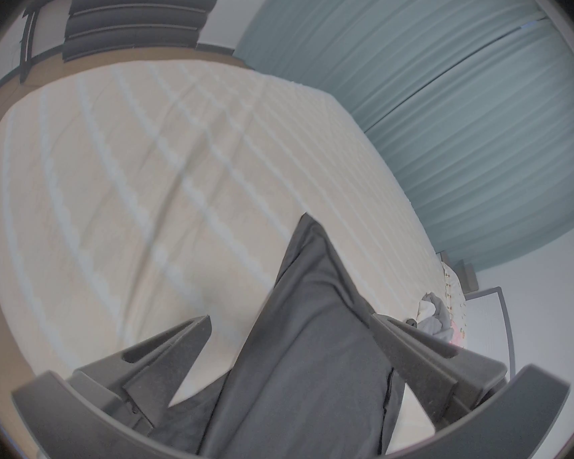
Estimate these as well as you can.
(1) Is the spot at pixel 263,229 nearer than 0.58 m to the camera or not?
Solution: yes
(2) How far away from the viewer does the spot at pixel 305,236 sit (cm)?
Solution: 27.1
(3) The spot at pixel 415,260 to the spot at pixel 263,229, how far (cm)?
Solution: 70.1
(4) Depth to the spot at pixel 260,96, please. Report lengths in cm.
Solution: 40.0
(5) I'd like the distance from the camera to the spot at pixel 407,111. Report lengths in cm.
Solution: 95.5
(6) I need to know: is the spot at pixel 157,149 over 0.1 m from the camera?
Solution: yes
